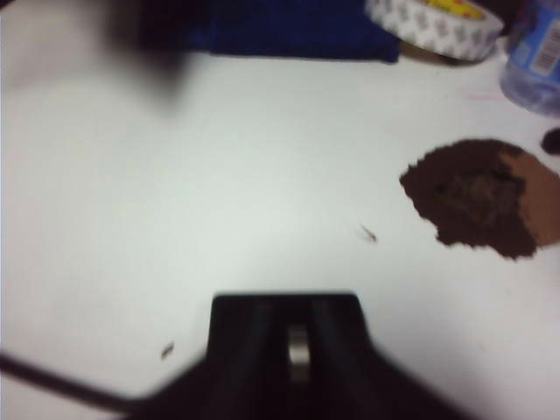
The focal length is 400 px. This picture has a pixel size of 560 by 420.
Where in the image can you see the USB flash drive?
(298, 353)

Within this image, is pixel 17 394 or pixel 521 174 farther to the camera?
pixel 521 174

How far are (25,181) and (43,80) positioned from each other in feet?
0.312

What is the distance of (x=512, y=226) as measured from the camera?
7.91 inches

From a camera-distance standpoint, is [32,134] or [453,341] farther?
[32,134]

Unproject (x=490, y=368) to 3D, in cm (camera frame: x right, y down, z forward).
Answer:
(7.6, 5.9, 14.7)

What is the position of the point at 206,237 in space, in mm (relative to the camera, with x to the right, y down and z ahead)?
(-35, 13, 174)

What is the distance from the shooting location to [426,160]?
0.230m

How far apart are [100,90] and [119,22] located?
0.332ft

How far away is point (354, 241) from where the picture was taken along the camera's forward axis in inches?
7.17

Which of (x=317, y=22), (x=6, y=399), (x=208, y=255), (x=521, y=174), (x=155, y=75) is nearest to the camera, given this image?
(x=6, y=399)

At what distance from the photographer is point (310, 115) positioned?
0.248 meters

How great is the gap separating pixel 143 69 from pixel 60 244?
149mm

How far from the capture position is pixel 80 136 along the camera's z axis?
214 mm

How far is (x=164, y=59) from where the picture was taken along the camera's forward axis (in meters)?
0.280

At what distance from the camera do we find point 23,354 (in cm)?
13.3

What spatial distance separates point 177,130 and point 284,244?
0.321 feet

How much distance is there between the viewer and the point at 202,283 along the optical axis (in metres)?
0.158
